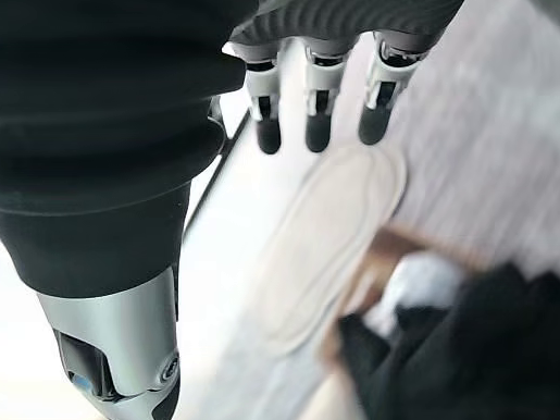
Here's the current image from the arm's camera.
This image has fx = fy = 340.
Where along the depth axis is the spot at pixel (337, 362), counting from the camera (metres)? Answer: 0.565
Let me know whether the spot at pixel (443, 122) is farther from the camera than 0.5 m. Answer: yes
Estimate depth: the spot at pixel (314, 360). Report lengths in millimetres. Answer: 893
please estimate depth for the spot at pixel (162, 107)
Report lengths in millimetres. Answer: 55
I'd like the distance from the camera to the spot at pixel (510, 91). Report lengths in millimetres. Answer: 764
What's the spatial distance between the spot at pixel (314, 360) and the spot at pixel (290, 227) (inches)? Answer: 18.8
